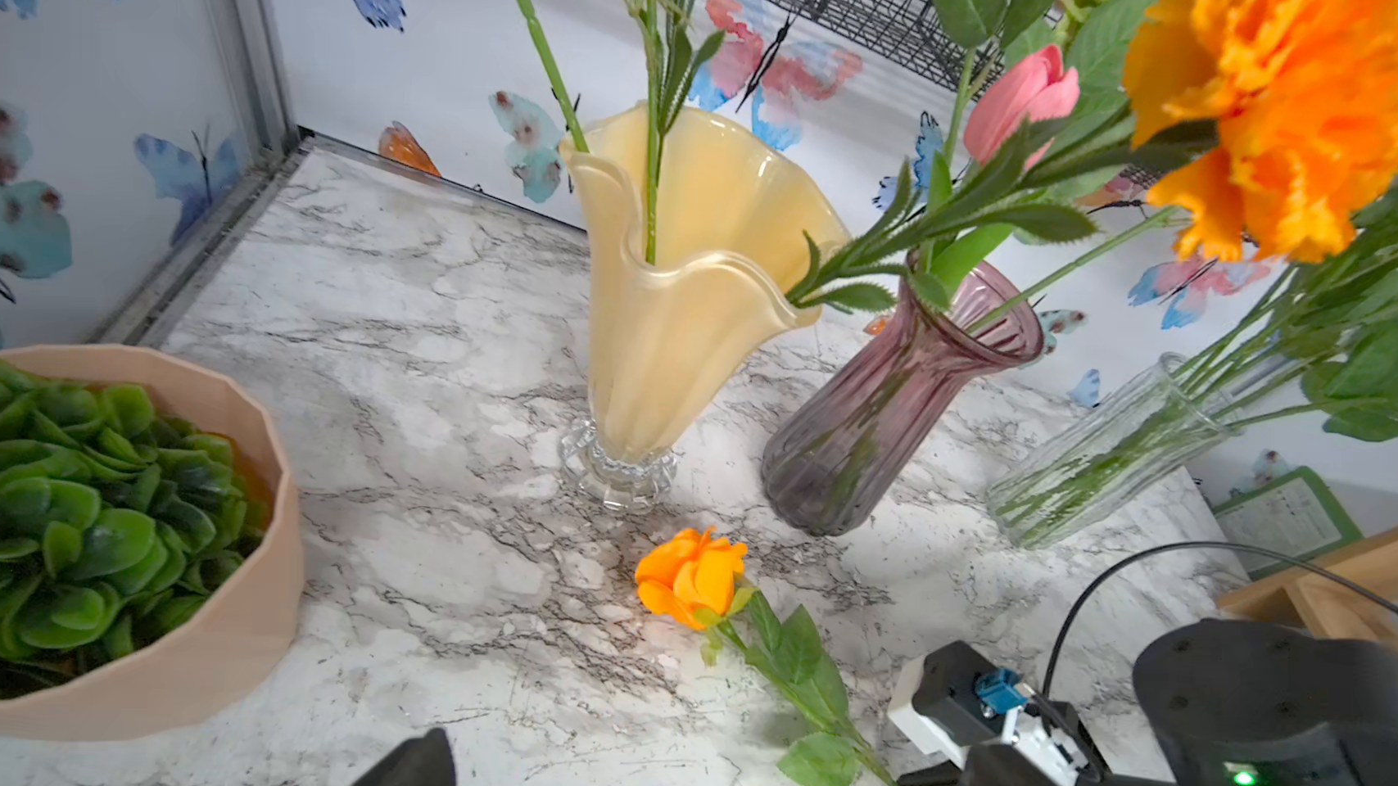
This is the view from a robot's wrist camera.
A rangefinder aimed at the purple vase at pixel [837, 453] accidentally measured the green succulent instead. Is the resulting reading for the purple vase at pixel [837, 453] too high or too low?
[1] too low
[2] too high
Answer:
1
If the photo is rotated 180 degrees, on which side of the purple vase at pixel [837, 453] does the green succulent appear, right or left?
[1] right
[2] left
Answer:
1
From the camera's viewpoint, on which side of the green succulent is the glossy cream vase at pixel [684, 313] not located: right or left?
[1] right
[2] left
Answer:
2
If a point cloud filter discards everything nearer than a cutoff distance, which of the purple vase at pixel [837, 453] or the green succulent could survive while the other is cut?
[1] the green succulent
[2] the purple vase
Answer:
2
